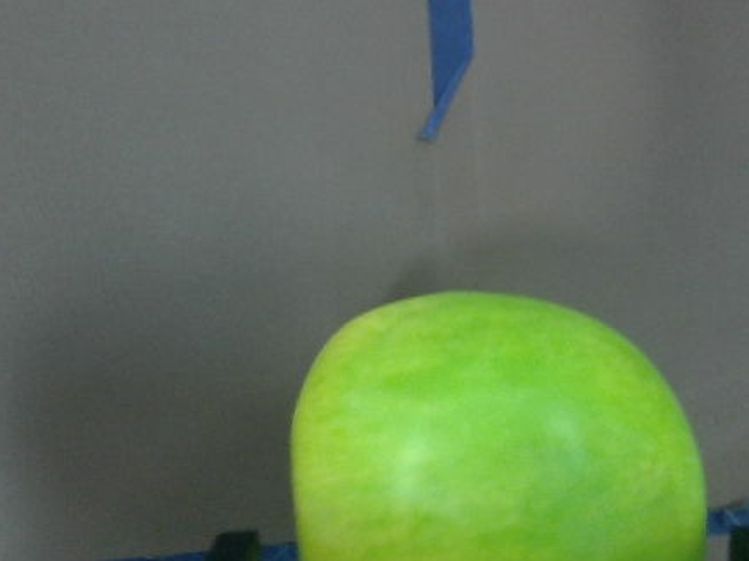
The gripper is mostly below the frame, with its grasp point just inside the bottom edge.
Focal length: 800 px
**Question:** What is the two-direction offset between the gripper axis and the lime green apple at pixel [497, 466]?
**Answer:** Go 0.1 cm right and 2.1 cm up.

